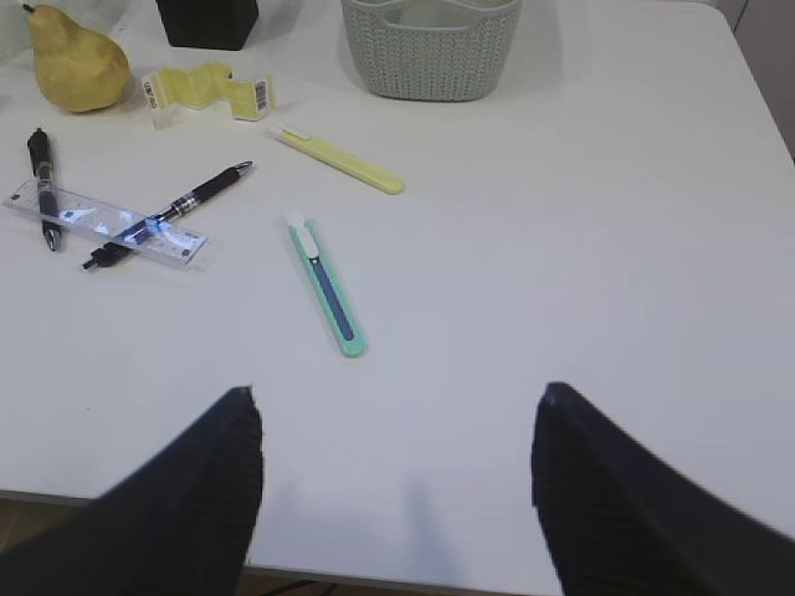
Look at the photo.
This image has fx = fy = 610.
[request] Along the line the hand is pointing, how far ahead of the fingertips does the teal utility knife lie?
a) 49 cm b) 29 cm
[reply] b
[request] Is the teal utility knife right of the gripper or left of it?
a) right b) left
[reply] b
